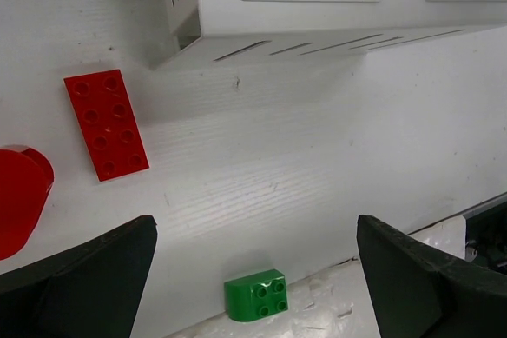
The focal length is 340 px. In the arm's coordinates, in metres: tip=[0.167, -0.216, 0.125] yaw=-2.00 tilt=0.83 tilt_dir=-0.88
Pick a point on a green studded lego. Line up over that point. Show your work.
Green studded lego: pixel (256, 297)
Going straight down, the gripper lands at: (191, 183)
Gap right in the image ≈ 0.045 m
Gap up in the image ≈ -0.095 m
Image right, in the arm's axes = (cos(yaw), sin(yaw)) = (cos(-2.00), sin(-2.00)) = (-0.416, -0.909)
Image up, in the arm's axes = (-sin(yaw), cos(yaw)) = (0.909, -0.416)
Move = gap right × image right + gap up × image up = 0.045 × (-0.416, -0.909) + (-0.095) × (0.909, -0.416) = (-0.105, -0.001) m
New position = tip + move = (0.167, -0.216) + (-0.105, -0.001) = (0.062, -0.217) m
Length of the move = √((-0.105)² + (-0.001)²) = 0.105 m
Lined up already (within 0.02 m)? 0.105 ≥ 0.02, so no
